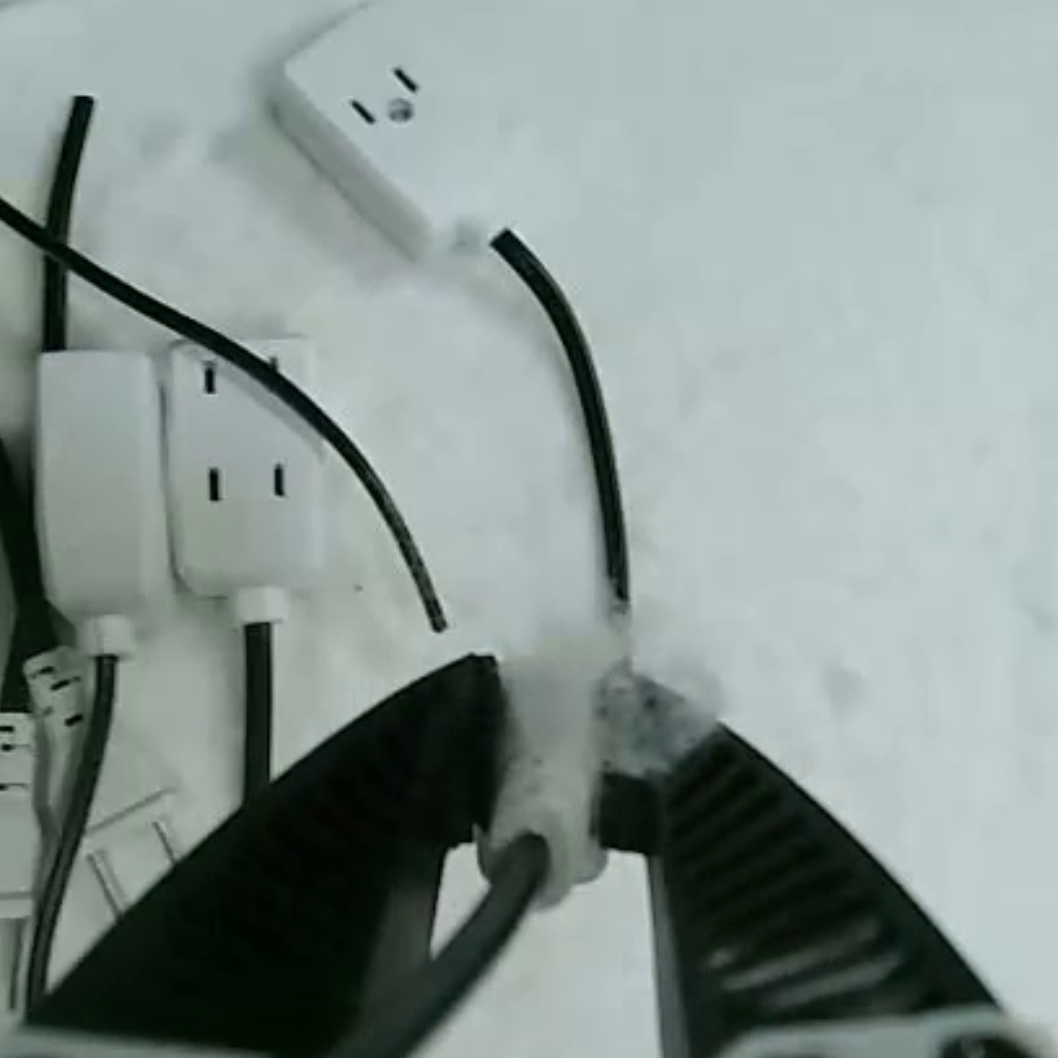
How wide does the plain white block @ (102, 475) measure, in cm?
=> 2.2 cm
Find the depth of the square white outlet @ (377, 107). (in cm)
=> 25.0 cm
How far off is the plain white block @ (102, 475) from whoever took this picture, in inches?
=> 8.5 in
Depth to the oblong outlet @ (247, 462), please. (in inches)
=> 8.9 in
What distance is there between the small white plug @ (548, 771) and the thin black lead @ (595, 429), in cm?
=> 14.6 cm
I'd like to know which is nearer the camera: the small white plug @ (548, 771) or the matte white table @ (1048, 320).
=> the small white plug
